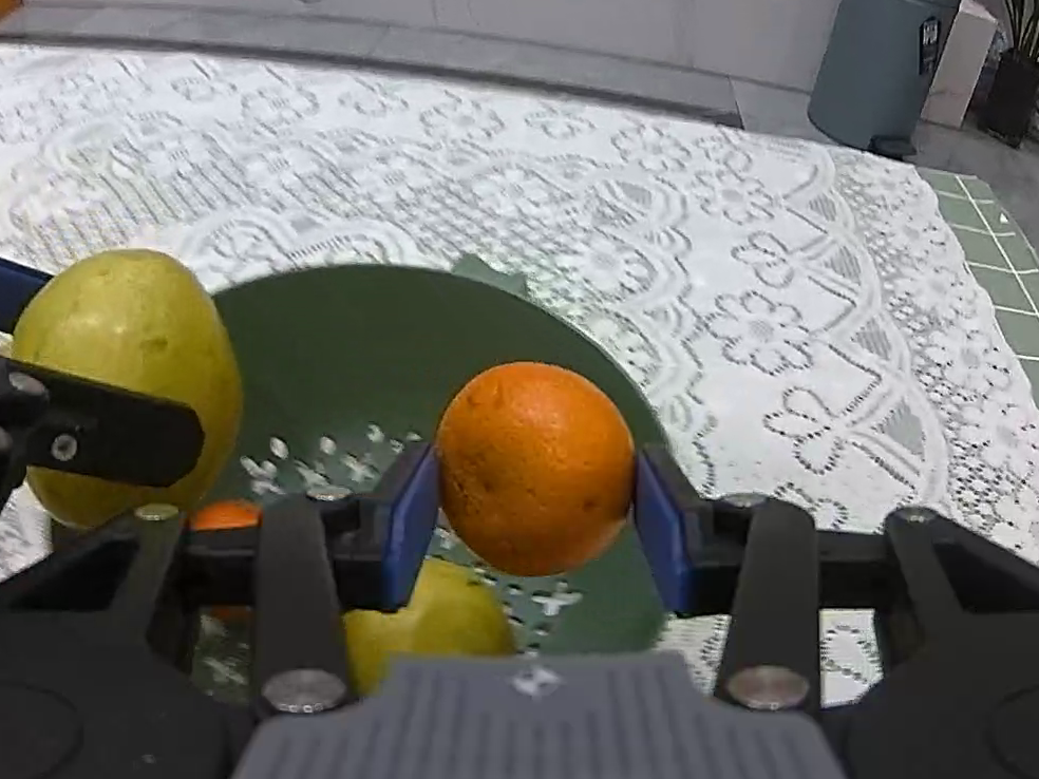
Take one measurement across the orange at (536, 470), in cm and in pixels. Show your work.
Actual size ≈ 4.2 cm
Opposite edges: (525, 363), (547, 575)
Apparent size = √((547 − 525)² + (575 − 363)²) = 213 px
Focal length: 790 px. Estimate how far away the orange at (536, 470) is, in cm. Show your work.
Depth = focal length × actual size / apparent size = 790 × 4.2 / 213 = 15.6 cm
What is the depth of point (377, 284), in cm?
29.9
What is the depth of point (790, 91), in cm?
175.8
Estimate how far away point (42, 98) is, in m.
0.538
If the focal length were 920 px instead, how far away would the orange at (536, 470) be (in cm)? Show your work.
Depth = focal length × actual size / apparent size = 920 × 4.2 / 213 = 18.1 cm
